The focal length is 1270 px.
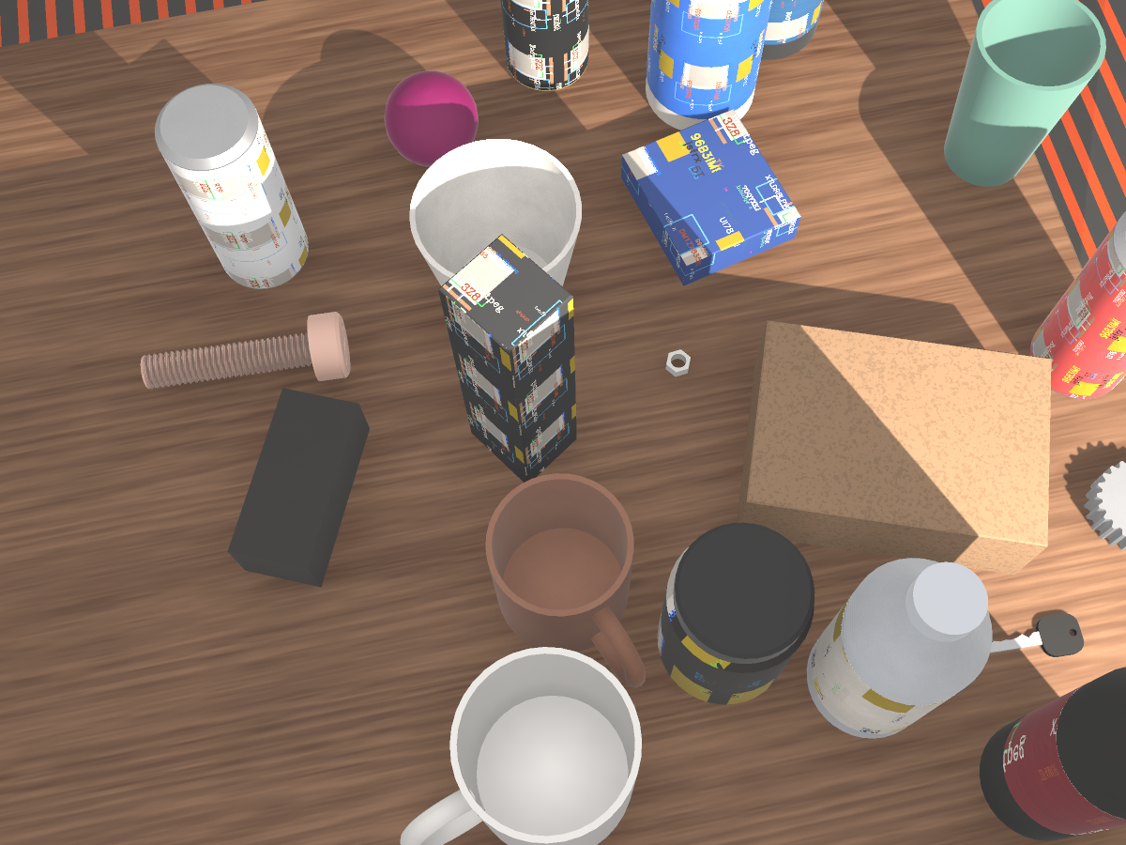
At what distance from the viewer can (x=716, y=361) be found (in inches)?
28.98

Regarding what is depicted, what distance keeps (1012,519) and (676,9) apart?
32.8 centimetres

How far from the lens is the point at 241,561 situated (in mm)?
676

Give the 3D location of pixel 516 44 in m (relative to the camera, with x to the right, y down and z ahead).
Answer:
(-0.028, -0.231, 0.774)

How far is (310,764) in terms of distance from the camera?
0.654m

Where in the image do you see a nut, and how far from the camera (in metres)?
(679, 356), 0.734 metres

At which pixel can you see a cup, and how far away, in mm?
[1011, 106], 694 mm

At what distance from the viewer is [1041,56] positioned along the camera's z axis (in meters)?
0.733

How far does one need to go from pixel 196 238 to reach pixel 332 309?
3.94 inches

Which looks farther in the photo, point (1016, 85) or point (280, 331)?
point (280, 331)

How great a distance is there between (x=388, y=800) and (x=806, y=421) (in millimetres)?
290

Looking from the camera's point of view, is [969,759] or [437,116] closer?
[969,759]

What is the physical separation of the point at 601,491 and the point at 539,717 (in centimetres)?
12.9

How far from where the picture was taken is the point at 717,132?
2.508ft

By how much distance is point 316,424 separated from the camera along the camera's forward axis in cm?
68.6

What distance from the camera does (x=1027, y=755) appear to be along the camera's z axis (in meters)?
0.575

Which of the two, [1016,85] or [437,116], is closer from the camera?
[1016,85]

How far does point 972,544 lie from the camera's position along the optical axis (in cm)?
64.9

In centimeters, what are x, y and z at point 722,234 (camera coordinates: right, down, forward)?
(9.3, -11.0, 73.8)
